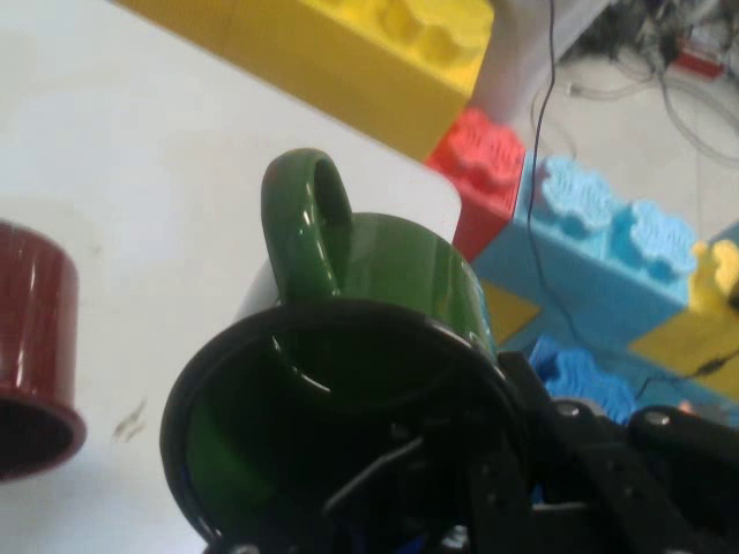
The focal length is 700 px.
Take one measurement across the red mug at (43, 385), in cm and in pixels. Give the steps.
True size ≈ 10.1 cm
Opposite edges: (43, 237), (43, 471)
Size in the image = 471 − 237 = 234 px
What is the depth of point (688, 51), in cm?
248.8
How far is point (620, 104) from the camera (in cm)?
226.0
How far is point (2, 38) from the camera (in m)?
0.484
